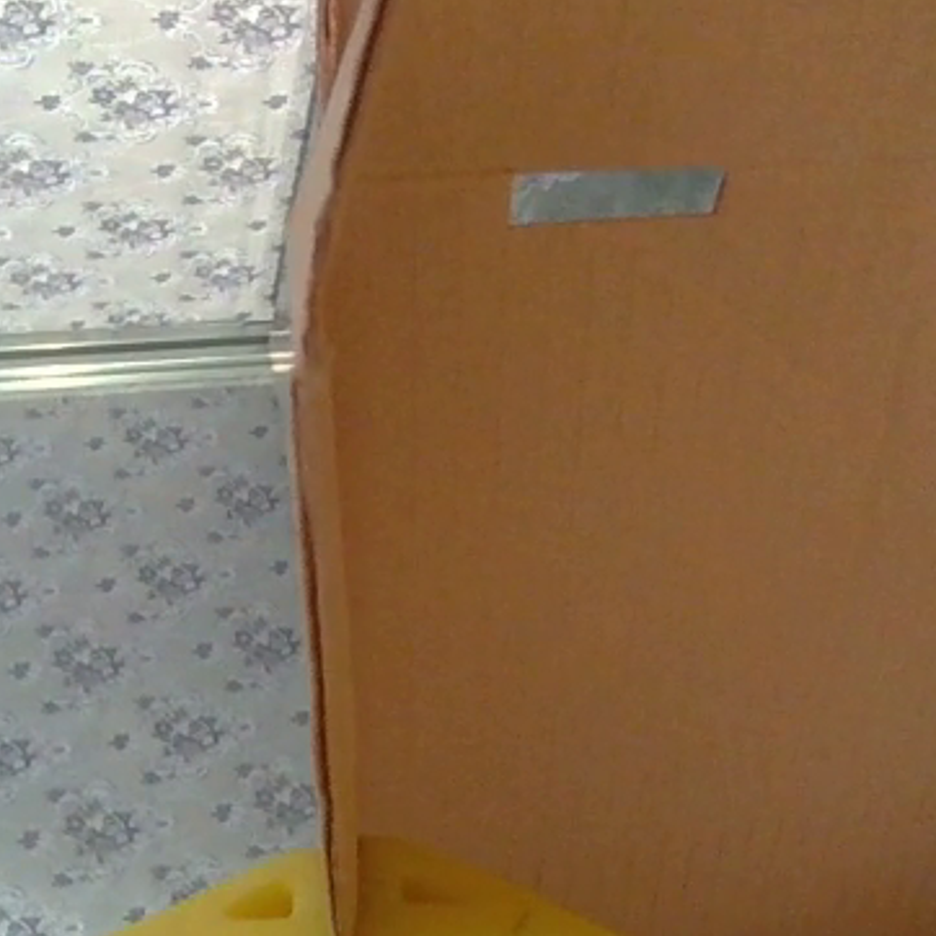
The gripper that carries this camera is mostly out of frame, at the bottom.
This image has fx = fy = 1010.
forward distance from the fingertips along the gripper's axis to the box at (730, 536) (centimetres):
3.0
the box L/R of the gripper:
right
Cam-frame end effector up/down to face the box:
up
